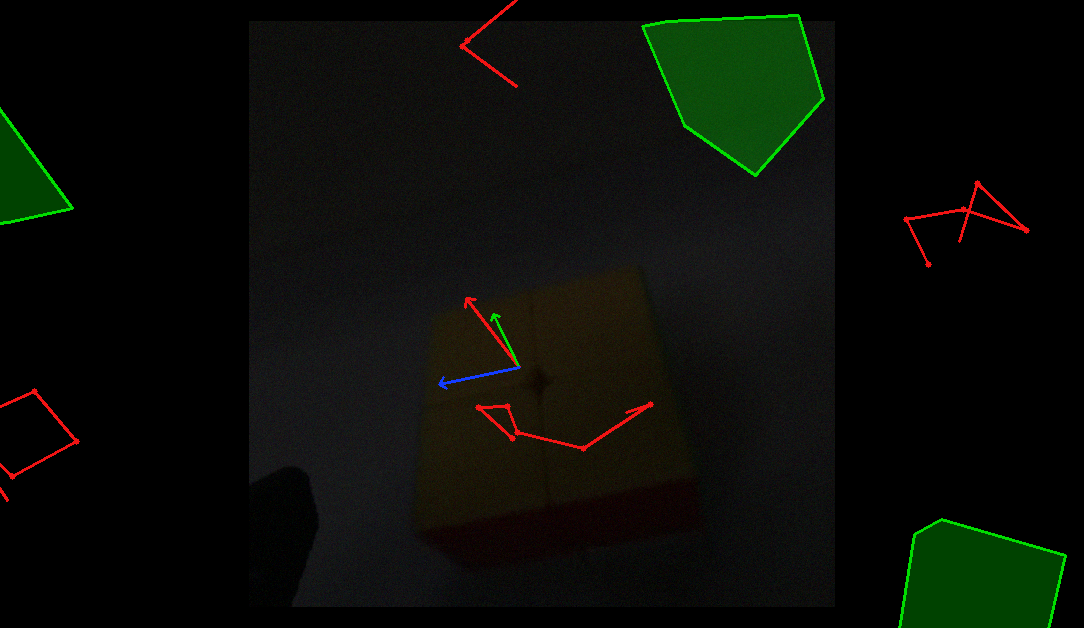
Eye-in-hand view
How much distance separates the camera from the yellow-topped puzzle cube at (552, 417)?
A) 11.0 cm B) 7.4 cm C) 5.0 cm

A)

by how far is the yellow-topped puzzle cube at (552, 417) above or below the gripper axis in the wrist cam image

0.4 cm up

